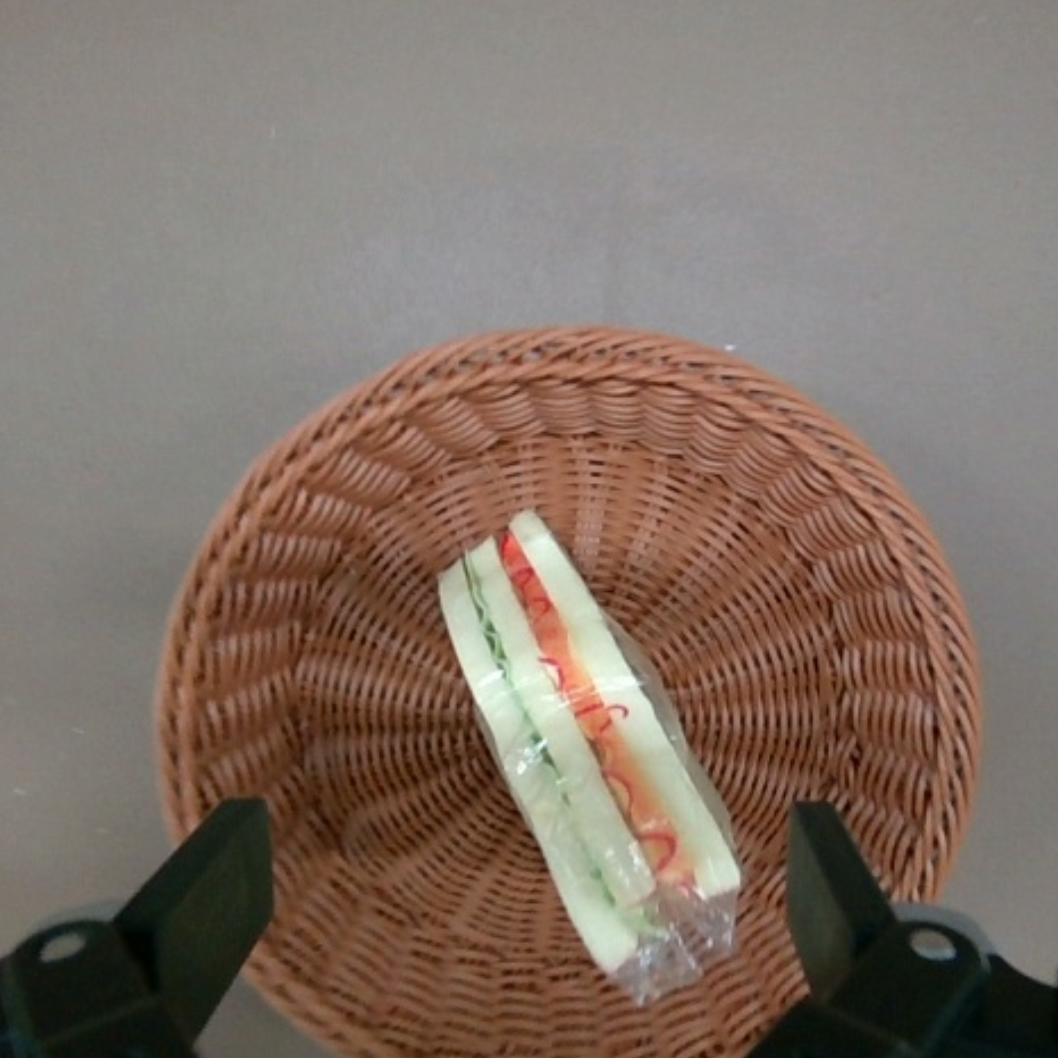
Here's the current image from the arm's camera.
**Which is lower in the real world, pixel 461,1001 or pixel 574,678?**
Pixel 461,1001

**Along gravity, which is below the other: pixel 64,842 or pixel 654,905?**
Pixel 64,842

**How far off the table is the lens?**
About 35.5 cm

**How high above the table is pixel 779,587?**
About 1.6 cm

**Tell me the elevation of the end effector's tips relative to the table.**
About 19.9 cm

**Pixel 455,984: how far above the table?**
About 2.4 cm

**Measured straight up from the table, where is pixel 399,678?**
About 1.8 cm

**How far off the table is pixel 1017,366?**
About 0.0 cm

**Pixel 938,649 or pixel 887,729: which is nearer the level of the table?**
Pixel 887,729

